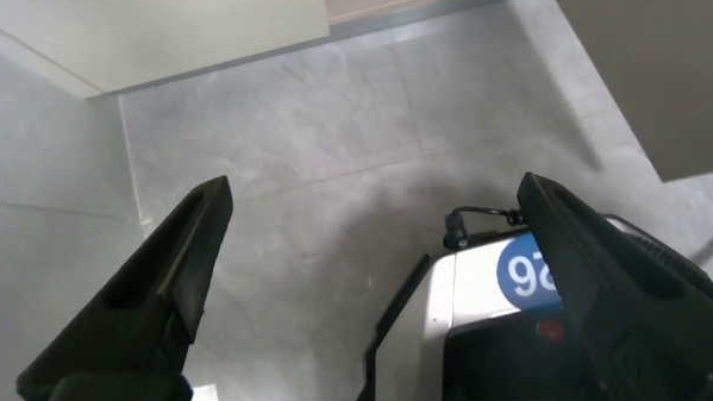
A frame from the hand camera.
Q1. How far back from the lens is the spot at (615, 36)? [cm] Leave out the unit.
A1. 60.6

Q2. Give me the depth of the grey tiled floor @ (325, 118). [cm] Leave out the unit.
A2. 77.4

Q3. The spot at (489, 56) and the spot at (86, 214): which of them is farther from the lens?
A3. spot at (489, 56)

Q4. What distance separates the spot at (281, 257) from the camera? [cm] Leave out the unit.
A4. 74.1

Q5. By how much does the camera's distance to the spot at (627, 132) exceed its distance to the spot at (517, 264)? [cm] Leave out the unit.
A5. 29.1

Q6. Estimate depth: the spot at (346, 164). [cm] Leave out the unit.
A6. 76.4

